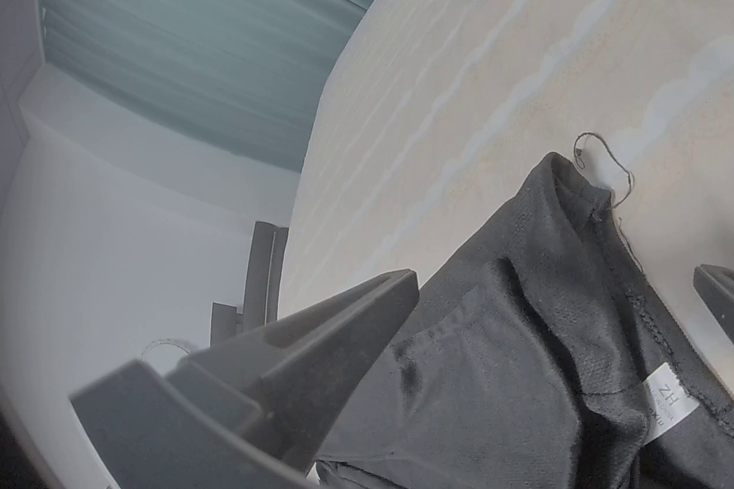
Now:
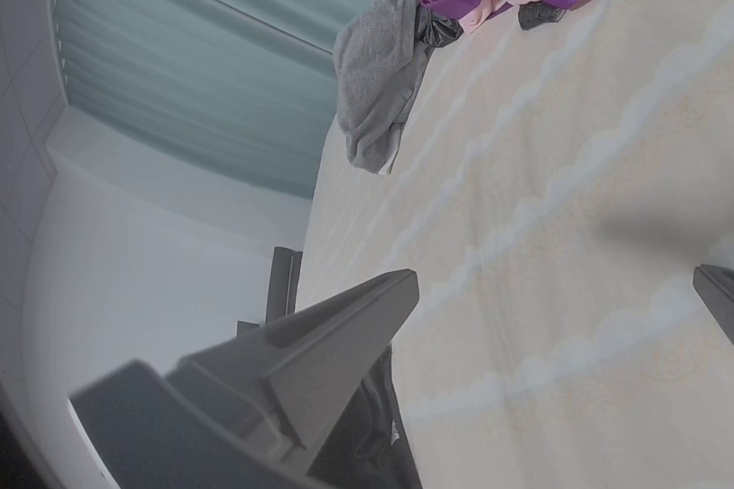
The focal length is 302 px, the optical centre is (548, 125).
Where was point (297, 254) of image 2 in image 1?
[280, 229]
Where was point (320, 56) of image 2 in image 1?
out of view
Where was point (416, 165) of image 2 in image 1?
out of view
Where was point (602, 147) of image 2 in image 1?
out of view
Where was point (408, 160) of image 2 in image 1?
out of view
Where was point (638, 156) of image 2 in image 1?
out of view
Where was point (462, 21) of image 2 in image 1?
out of view
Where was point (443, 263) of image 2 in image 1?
out of view
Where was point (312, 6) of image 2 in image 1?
out of view
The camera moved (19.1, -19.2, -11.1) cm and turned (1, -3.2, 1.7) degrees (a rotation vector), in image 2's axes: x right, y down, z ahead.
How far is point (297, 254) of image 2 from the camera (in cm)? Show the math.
Same point in image 1: (280, 229)
Lens distortion: too large to triangulate
Depth by eye ≈ 189.8 cm
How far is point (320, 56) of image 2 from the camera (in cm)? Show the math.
Same point in image 1: out of view, so can't triangulate
Depth by eye ≈ 139.8 cm
